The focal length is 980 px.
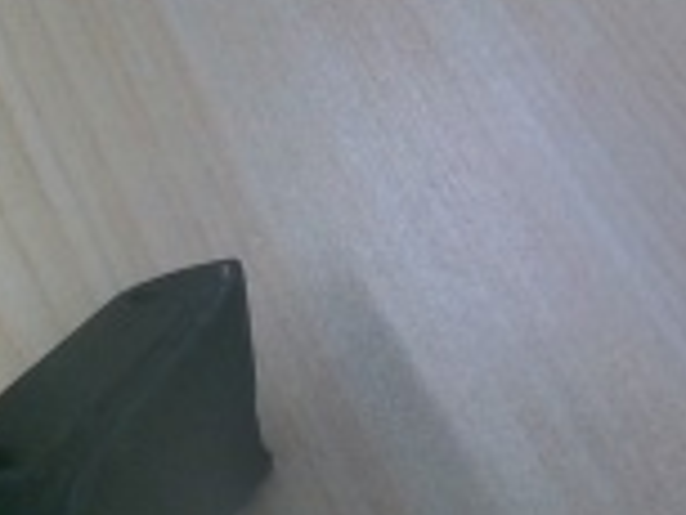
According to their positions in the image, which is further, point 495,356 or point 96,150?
point 96,150

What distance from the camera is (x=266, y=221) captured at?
12.1 cm

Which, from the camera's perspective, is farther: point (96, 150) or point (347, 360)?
point (96, 150)

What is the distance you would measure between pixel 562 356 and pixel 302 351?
29 millimetres

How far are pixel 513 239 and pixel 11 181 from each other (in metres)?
0.063

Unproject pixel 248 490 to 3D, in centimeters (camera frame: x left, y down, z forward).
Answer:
(0.9, 2.3, 10.2)

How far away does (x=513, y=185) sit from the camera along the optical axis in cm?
11.6

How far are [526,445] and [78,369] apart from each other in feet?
0.155

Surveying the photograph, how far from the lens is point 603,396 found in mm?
101

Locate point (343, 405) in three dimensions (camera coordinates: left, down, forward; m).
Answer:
(-0.001, 0.016, 0.107)

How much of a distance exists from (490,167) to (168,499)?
0.060 m

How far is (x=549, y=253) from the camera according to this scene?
0.363 feet

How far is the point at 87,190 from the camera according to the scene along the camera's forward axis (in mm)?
128

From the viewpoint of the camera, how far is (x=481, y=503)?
0.324 feet

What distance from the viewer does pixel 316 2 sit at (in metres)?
0.136

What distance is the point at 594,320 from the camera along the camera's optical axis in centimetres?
10.5

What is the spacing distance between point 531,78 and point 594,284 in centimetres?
3.1

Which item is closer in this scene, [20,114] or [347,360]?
[347,360]

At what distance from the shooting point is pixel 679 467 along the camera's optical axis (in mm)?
96

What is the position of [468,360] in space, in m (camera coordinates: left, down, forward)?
(-0.014, 0.011, 0.106)

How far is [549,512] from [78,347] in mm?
48
